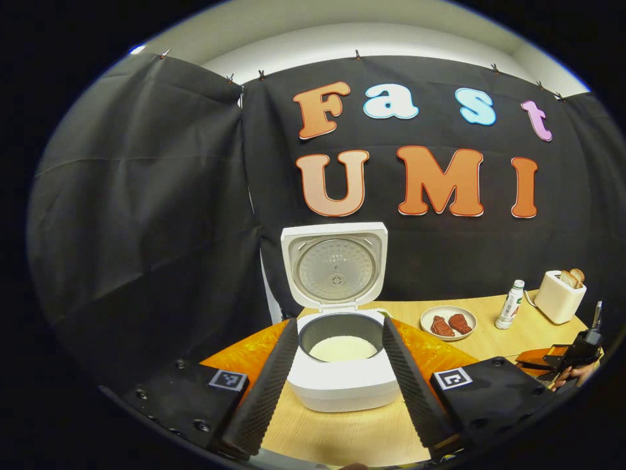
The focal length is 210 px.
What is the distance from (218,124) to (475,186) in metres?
1.172

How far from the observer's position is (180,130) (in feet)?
1.968

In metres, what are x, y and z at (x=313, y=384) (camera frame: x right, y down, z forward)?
(-0.007, 0.268, 0.253)

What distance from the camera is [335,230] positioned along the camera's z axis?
16.40 inches

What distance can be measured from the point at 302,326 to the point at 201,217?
590 mm

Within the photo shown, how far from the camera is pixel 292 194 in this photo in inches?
38.30

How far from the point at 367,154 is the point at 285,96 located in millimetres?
590

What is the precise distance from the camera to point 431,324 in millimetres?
541

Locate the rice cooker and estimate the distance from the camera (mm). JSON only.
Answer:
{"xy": [343, 375], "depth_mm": 262}

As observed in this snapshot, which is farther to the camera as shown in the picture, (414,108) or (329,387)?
(414,108)

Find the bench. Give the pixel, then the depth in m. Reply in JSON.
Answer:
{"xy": [493, 343], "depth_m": 0.353}

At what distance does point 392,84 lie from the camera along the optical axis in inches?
25.42

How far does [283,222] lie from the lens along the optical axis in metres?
1.023

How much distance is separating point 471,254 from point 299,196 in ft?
2.676

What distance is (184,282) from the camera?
0.625 m

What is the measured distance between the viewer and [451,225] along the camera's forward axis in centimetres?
68.7

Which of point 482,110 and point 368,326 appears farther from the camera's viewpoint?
point 482,110

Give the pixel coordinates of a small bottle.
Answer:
[510,305]

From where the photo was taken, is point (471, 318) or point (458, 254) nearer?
point (471, 318)

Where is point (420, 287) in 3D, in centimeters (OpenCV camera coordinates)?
(45.7, 25.8, 78.5)
